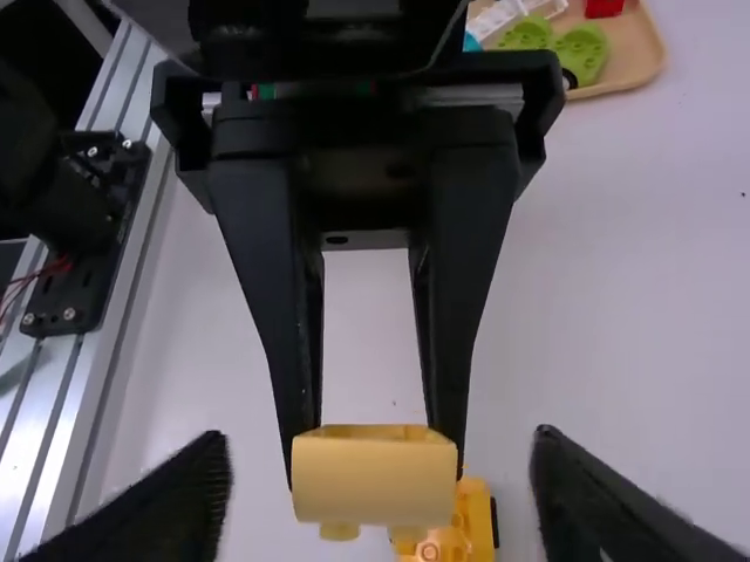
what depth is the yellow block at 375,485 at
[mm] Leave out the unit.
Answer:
88
